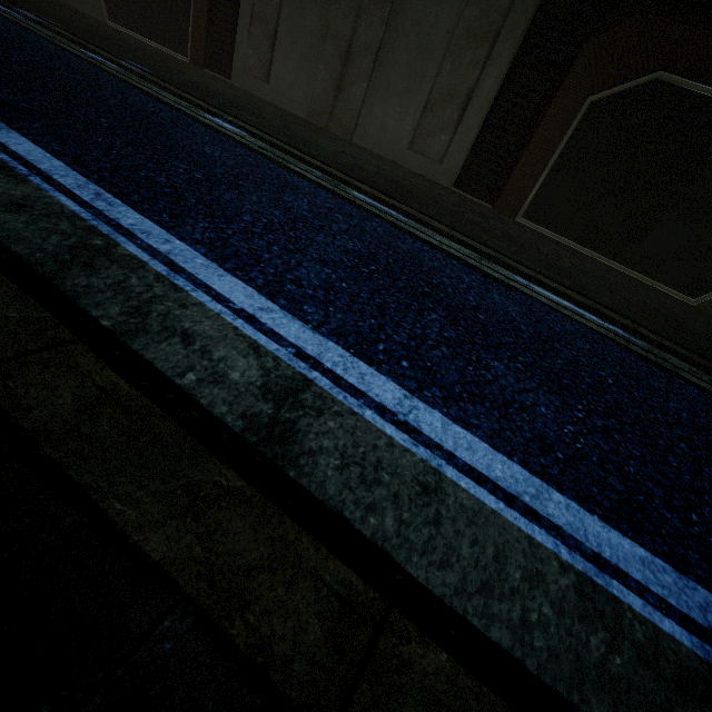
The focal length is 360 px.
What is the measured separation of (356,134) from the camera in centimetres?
971

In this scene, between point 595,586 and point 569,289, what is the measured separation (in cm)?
422

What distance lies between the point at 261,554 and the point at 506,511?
875mm

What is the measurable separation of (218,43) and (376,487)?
47.2 ft

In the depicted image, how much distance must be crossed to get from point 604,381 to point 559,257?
14.8ft

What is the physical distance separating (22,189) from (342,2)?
1040 cm

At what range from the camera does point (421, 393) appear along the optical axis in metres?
1.66

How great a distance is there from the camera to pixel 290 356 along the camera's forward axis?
5.05 feet

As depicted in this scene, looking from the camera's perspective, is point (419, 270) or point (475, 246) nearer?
point (419, 270)

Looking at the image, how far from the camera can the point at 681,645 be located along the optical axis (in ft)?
3.59

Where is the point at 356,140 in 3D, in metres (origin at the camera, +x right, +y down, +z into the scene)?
(0.02, -5.91, 9.77)

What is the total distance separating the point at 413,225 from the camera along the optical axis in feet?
14.5

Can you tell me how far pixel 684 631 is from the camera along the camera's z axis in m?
1.14

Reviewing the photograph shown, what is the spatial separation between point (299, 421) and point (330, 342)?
1.82 ft

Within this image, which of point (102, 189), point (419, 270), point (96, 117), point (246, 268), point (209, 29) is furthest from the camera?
point (209, 29)

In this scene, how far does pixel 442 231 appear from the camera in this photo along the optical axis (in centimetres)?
477

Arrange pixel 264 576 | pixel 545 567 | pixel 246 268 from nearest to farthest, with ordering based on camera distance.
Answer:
pixel 264 576 < pixel 545 567 < pixel 246 268

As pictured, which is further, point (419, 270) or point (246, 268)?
point (419, 270)

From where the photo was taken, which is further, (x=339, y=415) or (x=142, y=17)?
(x=142, y=17)

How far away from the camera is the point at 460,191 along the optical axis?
29.6 ft

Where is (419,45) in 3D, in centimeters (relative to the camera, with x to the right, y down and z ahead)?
(149, -725, 830)

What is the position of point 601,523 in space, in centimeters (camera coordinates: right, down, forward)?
(96, 66, 140)

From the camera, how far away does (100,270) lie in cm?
155
